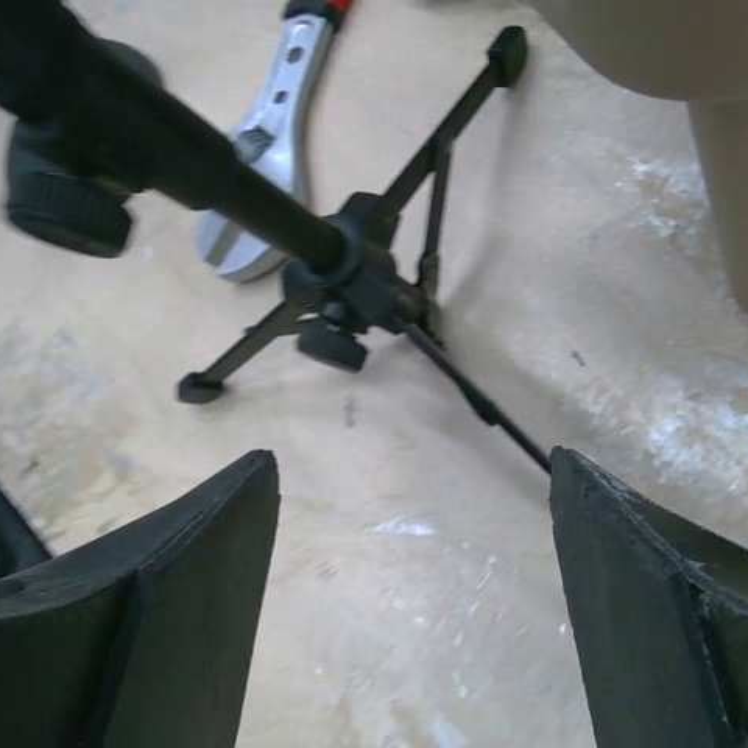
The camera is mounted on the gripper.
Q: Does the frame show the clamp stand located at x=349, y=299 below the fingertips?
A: no
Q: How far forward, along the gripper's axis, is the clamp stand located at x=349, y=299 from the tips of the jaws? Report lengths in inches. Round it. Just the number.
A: 3
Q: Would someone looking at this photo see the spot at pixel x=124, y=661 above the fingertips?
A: no
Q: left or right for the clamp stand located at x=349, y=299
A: left
